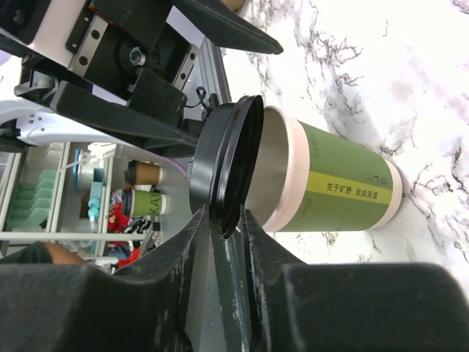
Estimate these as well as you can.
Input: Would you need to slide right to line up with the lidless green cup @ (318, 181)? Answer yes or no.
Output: yes
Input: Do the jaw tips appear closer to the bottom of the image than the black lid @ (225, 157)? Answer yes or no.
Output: Yes.
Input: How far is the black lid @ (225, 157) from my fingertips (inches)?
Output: 1.2 inches away.
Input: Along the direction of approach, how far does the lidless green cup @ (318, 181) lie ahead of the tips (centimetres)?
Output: Estimated 1.9 centimetres.
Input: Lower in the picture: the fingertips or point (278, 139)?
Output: The fingertips are lower in the picture.
